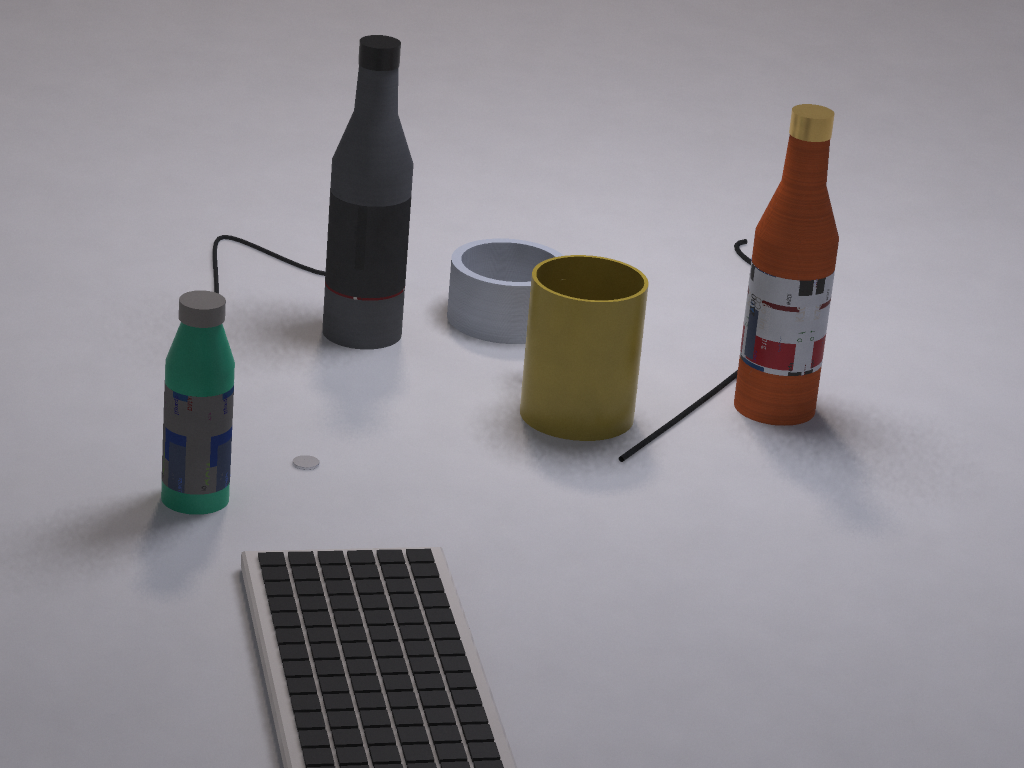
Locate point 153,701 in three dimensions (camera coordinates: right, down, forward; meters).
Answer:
(-0.210, 0.186, 1.716)

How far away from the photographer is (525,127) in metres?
2.63

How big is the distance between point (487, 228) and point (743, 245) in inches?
8.37

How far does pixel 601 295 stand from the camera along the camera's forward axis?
2.11 m

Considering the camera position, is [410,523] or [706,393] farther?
[706,393]

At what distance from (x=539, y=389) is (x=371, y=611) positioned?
1.052 ft

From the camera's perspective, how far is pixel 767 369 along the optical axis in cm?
210.2

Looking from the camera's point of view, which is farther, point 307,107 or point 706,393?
point 307,107

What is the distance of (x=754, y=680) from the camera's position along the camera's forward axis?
1.79 meters

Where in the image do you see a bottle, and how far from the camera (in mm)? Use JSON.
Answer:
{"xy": [369, 209], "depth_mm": 2131}

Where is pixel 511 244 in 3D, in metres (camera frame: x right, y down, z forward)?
(0.000, -0.108, 2.264)

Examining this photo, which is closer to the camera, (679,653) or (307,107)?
(679,653)

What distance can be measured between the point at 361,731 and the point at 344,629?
0.360 feet

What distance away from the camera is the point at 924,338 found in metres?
2.28

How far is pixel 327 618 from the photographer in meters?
1.78

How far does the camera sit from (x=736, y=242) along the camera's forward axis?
7.929 feet

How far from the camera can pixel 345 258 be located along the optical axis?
7.061 feet

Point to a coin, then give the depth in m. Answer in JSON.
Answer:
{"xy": [306, 462], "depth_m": 2.002}

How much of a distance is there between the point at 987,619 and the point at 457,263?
21.27 inches
